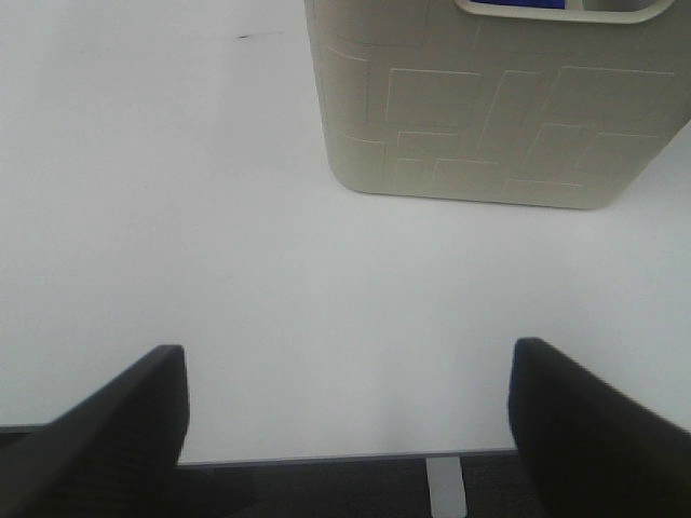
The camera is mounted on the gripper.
estimated depth of the surface at (287, 261) - 36.0 cm
3D distance between the surface at (26, 351) and the surface at (236, 154) - 18.8 cm
estimated depth of the surface at (236, 154) - 40.6 cm
3D distance between the surface at (584, 213) and the surface at (287, 261) - 20.8 cm
the surface at (371, 70) depth from viewpoint - 27.4 cm
the surface at (26, 351) distance from lens - 33.1 cm
d(the surface at (371, 70), the surface at (295, 67)) - 19.4 cm
